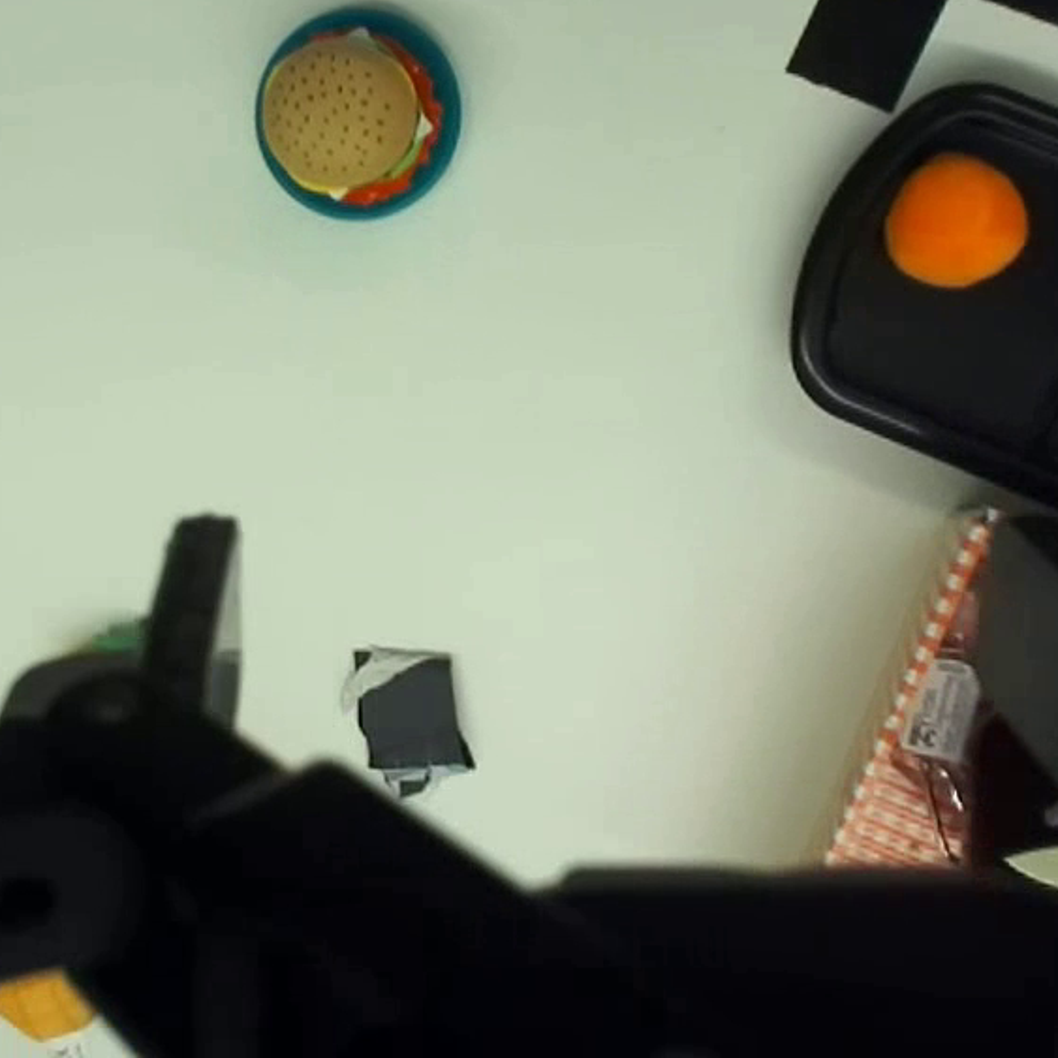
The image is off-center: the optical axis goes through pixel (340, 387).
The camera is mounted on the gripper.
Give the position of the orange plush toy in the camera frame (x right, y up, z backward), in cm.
(25.7, 6.7, -57.2)
